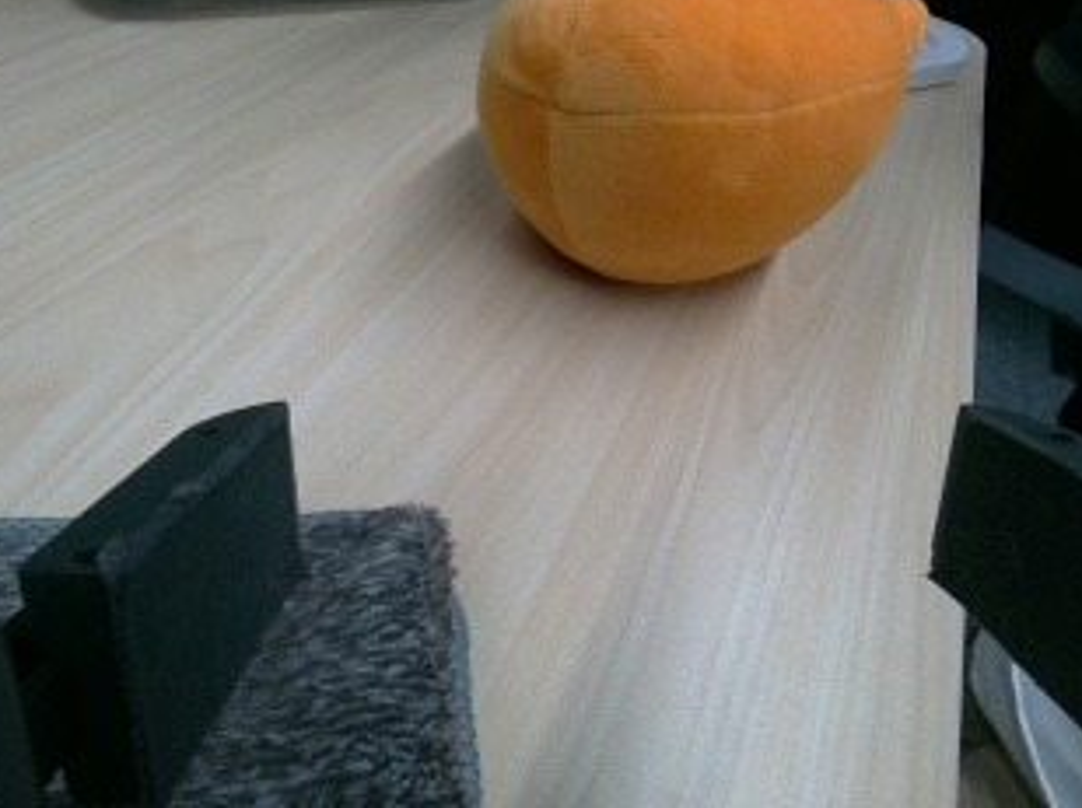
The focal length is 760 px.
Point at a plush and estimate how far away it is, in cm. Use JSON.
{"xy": [684, 117], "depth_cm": 19.6}
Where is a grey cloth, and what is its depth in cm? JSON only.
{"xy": [337, 669], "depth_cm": 13.6}
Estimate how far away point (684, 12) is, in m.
0.190
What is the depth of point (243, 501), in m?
0.081
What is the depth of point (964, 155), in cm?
38.4
